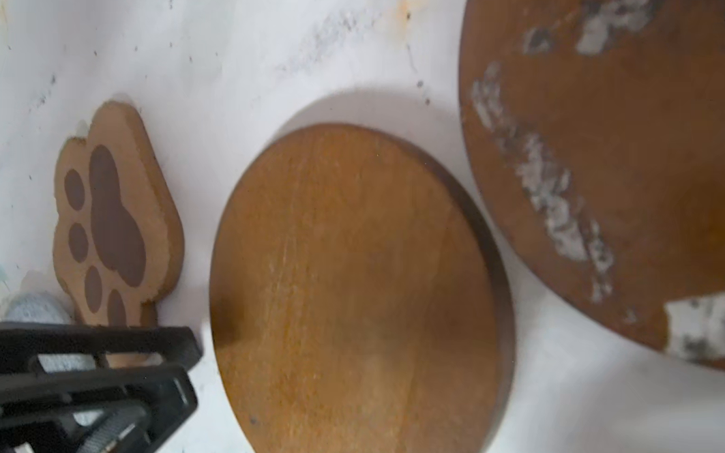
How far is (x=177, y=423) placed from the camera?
0.13 meters

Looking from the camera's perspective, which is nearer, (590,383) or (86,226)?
(590,383)

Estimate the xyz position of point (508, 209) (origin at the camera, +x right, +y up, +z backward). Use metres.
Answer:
(0.030, 0.002, -0.098)

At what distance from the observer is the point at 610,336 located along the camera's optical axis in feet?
0.32

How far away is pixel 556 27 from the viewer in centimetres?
9.4

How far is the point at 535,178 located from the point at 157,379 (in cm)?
11.4

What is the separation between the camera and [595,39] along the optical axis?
90mm

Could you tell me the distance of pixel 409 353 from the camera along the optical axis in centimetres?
11.4

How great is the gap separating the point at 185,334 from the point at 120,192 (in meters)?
0.07

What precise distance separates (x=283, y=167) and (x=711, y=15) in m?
0.10

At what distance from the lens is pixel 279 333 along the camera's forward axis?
0.14 meters

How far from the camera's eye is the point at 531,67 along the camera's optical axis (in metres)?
0.10

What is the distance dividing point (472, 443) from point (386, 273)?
0.04 m

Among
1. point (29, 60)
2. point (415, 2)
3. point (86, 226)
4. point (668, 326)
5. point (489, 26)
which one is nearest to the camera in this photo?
point (668, 326)

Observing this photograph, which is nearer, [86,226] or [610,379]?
[610,379]

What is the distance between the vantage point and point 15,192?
1.047 ft

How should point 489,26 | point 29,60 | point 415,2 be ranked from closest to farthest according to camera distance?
1. point 489,26
2. point 415,2
3. point 29,60

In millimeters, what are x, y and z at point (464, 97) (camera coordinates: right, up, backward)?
(22, 25, -105)

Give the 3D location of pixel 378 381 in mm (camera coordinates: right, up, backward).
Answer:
(4, -40, -120)

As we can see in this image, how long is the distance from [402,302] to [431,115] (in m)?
0.04

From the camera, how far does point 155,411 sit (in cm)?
13.2

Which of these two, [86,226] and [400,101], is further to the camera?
[86,226]

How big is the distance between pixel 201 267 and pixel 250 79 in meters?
0.07
